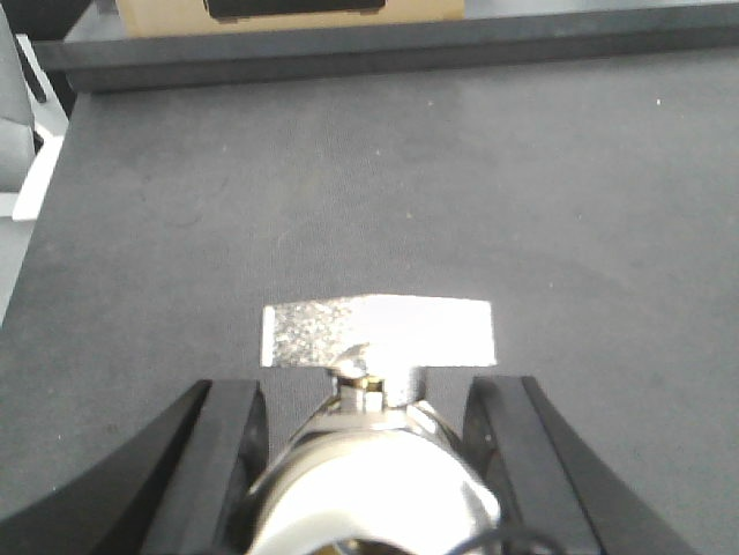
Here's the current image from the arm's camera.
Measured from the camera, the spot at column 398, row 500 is 89 millimeters away.
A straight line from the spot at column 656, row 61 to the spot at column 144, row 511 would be 974 millimeters long.
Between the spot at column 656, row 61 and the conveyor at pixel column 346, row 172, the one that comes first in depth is the conveyor at pixel column 346, row 172.
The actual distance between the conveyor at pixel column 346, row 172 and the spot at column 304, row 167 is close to 55 millimeters.
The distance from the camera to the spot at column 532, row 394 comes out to 109 millimeters.
